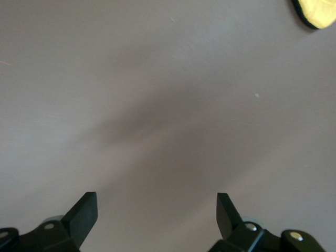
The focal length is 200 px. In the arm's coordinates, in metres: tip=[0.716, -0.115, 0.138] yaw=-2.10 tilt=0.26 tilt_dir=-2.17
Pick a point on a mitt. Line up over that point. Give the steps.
Mitt: at (315, 13)
Spot straight below the gripper: (138, 161)
Gap right in the image ≈ 0.291 m
Gap up in the image ≈ 0.225 m
Image right, in the arm's axes = (cos(yaw), sin(yaw)) = (cos(-2.10), sin(-2.10)) = (-0.505, -0.863)
Image up, in the arm's axes = (-sin(yaw), cos(yaw)) = (0.863, -0.505)
Move = gap right · image right + gap up · image up = 0.291 · (-0.505, -0.863) + 0.225 · (0.863, -0.505) = (0.047, -0.365) m
Goal = tip + move = (0.716, -0.115) + (0.047, -0.365) = (0.763, -0.480) m
Length of the move = √(0.047² + (-0.365)²) = 0.368 m
Lined up before the move (within 0.02 m)? 0.368 ≥ 0.02, so no
